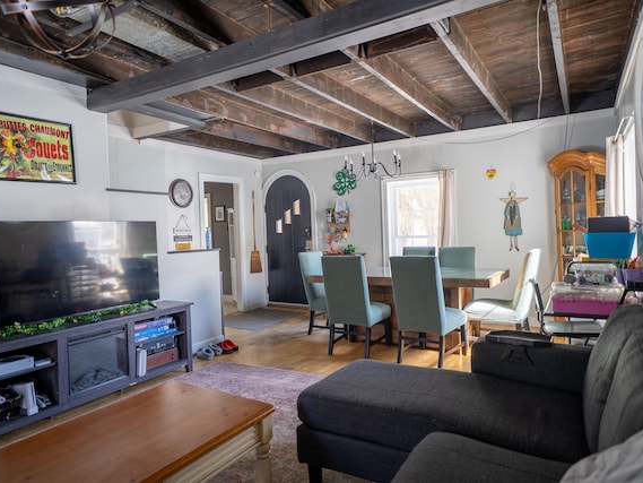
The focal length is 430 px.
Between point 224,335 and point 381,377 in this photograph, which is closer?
point 381,377

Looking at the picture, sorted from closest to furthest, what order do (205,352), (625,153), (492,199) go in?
(625,153) → (205,352) → (492,199)

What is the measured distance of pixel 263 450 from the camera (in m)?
1.91

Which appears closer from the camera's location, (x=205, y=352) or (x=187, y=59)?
(x=187, y=59)

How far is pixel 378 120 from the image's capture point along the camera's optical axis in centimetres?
454

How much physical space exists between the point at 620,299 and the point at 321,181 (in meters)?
4.67

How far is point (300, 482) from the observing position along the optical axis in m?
2.05

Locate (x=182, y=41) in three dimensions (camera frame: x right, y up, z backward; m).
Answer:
(-0.89, 1.27, -2.77)

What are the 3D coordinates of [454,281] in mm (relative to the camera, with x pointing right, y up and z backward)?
(1148, -340, -3714)

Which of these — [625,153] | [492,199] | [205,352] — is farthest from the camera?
[492,199]

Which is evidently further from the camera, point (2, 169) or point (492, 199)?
point (492, 199)

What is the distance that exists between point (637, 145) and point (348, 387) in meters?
2.12

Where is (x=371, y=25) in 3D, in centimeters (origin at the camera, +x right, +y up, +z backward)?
(25, 109, -219)

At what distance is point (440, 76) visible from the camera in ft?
12.4

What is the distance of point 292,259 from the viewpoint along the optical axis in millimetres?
6675

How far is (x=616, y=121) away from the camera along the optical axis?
4.24 metres

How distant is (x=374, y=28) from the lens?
2221 mm

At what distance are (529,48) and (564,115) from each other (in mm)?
1834

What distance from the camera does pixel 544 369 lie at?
191 centimetres

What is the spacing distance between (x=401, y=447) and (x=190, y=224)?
15.1 feet

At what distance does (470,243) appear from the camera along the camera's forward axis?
5.28m

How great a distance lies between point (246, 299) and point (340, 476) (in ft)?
15.3

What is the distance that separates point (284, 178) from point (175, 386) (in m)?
4.71
